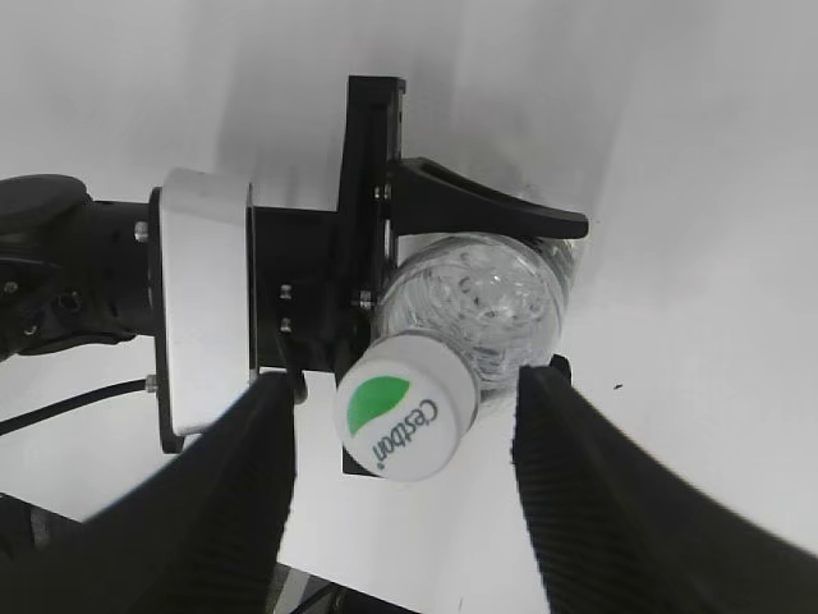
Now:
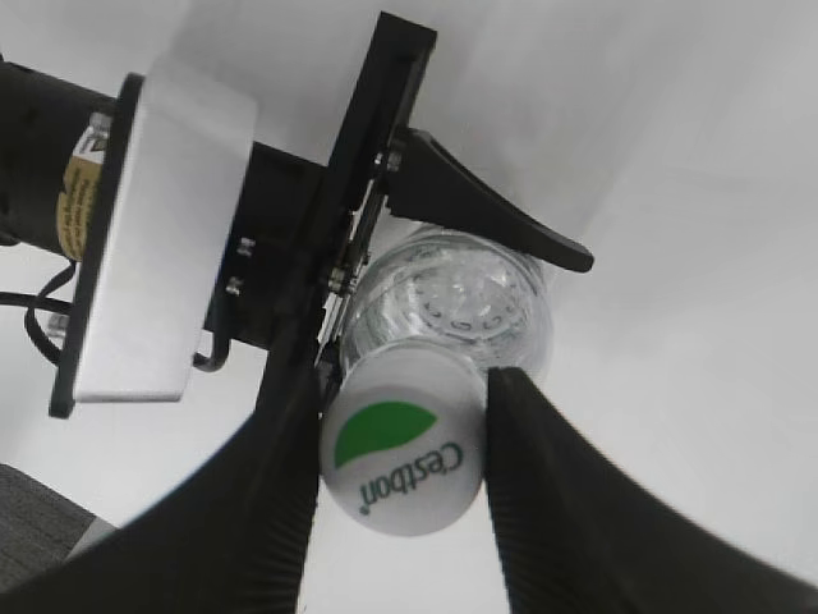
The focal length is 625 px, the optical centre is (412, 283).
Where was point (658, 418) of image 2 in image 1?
[727, 355]
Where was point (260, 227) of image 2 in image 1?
[295, 272]
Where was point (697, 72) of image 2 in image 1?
[659, 26]
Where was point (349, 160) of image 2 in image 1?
[353, 201]
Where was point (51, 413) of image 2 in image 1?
[165, 451]
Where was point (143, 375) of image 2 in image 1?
[217, 405]
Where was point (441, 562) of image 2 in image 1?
hidden
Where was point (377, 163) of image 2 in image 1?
[376, 196]
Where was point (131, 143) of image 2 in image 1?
[161, 237]
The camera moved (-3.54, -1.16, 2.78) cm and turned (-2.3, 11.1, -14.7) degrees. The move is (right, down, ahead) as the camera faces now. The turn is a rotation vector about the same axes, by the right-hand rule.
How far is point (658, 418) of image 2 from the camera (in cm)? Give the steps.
Same point in image 1: (727, 355)
Lens distortion: small
With the camera's turn undone = (727, 355) rotated by (2.3, -11.1, 14.7) degrees = (564, 383)
Shift in x = 564 − 658 = -94 px
Pixels from centre = 564 − 412 = 152 px
Depth = (focal length × move right − pixels from centre × move ahead) / shift = (625 × (-3.54) − 152 × 2.78) / (-94) = (-2212.5 − 422.56) / (-94) = -2635.06 / (-94) = 28.0 cm
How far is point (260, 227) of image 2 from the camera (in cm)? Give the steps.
Same point in image 1: (295, 272)
Lens distortion: small
With the camera's turn undone = (295, 272) rotated by (2.3, -11.1, 14.7) degrees = (175, 199)
Shift in x = 175 − 260 = -85 px
Pixels from centre = 175 − 412 = -237 px
Depth = (focal length × move right − pixels from centre × move ahead) / shift = (625 × (-3.54) − (-237) × 2.78) / (-85) = (-2212.5 − (-658.86)) / (-85) = -1553.64 / (-85) = 18.3 cm
